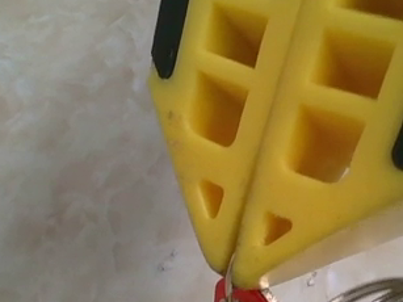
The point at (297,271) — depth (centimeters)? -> 8.9
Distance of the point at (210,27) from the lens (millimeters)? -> 85
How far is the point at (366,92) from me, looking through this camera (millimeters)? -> 80
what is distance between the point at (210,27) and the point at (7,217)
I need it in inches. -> 9.6
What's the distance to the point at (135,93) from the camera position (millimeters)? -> 372
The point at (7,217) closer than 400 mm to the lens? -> yes
